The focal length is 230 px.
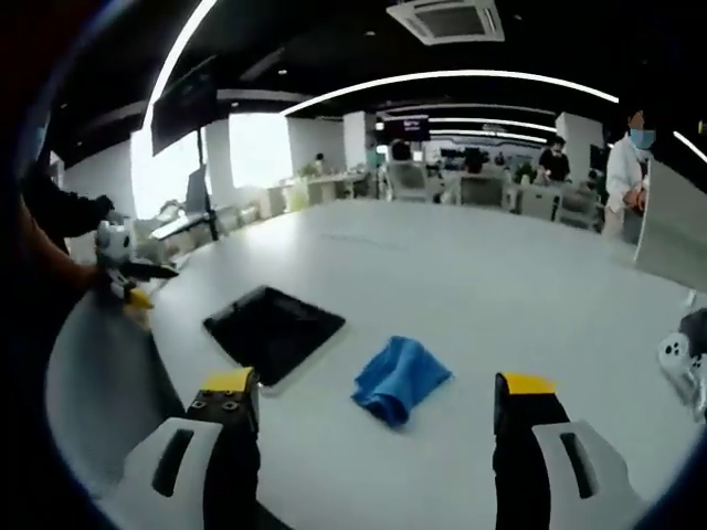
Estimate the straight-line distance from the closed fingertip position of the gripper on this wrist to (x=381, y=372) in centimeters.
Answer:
11.6

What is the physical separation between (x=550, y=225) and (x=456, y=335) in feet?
2.83

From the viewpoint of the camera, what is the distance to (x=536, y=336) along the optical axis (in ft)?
0.86

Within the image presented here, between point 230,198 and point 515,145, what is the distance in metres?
7.23

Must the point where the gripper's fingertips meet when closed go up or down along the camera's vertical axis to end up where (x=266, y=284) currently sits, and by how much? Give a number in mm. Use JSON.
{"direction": "up", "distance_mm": 27}

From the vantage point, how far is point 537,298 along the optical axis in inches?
13.34

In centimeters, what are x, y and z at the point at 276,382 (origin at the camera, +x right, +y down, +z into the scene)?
(-10.3, 12.9, 23.2)

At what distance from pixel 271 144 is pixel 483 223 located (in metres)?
5.52

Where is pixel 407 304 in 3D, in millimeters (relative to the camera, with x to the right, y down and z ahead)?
(66, 54, 370)

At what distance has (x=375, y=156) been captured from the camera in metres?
3.81

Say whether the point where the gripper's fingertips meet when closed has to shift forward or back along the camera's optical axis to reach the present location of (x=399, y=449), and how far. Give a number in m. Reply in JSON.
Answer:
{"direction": "forward", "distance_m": 0.035}

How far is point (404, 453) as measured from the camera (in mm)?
159

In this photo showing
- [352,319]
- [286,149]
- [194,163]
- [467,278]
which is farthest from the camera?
[286,149]

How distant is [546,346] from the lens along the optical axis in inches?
9.47

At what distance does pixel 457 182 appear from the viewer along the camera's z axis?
68.43 inches

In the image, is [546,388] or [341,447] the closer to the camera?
[546,388]

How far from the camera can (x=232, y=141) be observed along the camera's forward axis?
3.91 meters

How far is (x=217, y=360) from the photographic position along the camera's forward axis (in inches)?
10.44

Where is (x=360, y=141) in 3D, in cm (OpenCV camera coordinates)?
(-14.8, -344.6, 555.5)

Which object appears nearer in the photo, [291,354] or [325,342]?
[291,354]

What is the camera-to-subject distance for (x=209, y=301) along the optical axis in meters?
0.41

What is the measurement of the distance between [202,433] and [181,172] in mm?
5045

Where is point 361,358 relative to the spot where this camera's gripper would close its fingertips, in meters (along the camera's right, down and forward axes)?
(-0.017, 0.053, 0.146)

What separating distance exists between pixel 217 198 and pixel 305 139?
2760 mm

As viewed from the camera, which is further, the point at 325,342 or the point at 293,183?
the point at 293,183

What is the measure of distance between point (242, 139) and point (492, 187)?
5.04 metres

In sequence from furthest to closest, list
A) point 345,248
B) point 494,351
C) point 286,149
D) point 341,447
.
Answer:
1. point 286,149
2. point 345,248
3. point 494,351
4. point 341,447
